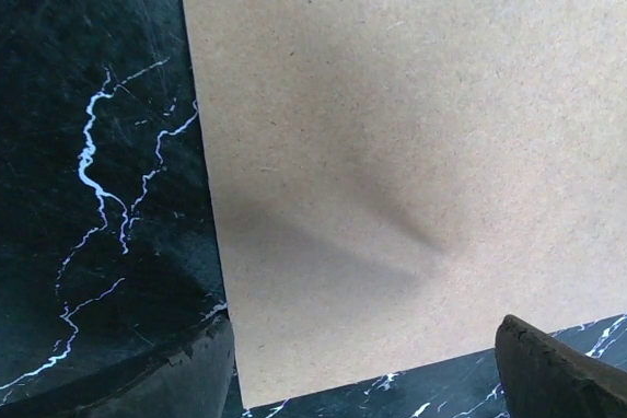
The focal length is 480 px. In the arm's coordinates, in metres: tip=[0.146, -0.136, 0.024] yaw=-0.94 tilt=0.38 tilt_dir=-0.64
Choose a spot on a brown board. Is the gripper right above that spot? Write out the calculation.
Brown board: pixel (555, 163)
Spot straight below the gripper: (349, 293)
Error right in the image ≈ 0.070 m
Error up in the image ≈ 0.036 m
Image right, in the arm's axes = (cos(yaw), sin(yaw)) = (cos(-0.94), sin(-0.94)) = (0.590, -0.808)
Image up, in the arm's axes = (-sin(yaw), cos(yaw)) = (0.808, 0.590)
Move = error right · image right + error up · image up = 0.070 · (0.590, -0.808) + 0.036 · (0.808, 0.590) = (0.070, -0.035) m
New position = tip + move = (0.146, -0.136) + (0.070, -0.035) = (0.216, -0.171) m
Length of the move = √(0.070² + (-0.035)²) = 0.078 m
Lined up (within 0.02 m)? 0.078 ≥ 0.02, so no
